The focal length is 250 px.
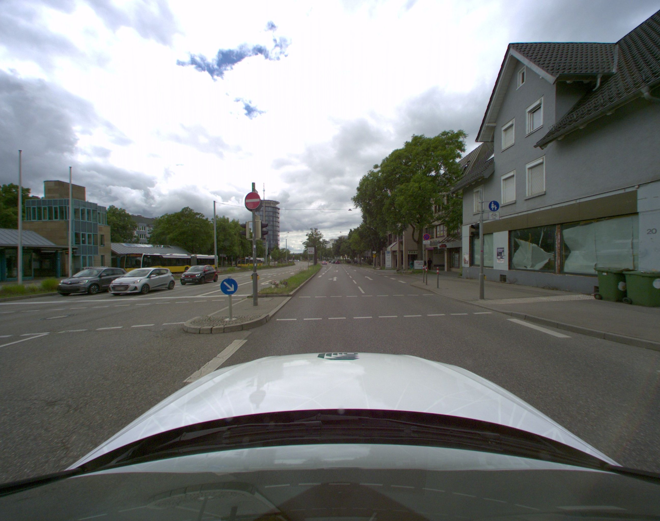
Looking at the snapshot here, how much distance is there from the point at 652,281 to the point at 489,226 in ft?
27.7

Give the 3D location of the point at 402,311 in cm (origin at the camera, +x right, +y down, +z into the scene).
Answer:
(204, 157, 748)

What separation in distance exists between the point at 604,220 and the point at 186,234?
190 ft

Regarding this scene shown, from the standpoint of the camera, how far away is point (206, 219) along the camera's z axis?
174ft

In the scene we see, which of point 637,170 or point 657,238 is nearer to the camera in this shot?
point 657,238

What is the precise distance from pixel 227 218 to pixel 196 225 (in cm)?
2383

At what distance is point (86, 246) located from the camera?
95.8 feet

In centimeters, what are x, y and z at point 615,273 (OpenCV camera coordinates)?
(879, 46, 774)

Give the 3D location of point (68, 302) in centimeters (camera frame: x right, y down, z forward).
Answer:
(-1217, 196, 1129)

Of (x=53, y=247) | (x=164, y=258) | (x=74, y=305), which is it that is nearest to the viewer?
(x=74, y=305)

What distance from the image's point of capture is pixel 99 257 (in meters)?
31.4

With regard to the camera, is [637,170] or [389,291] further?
[389,291]

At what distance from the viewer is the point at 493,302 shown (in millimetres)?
8360

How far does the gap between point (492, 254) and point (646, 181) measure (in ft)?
26.1

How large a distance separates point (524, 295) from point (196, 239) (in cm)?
5563

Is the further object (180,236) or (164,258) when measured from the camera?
(180,236)

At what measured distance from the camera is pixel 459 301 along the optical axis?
8937mm

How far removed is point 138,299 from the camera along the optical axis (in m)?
11.7

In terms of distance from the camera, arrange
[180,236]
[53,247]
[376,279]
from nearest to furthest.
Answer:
[376,279] < [53,247] < [180,236]

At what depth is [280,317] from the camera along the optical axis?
259 inches

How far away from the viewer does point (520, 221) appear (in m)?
12.5

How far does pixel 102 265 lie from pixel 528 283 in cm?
4432

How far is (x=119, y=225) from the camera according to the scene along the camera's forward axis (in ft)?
182
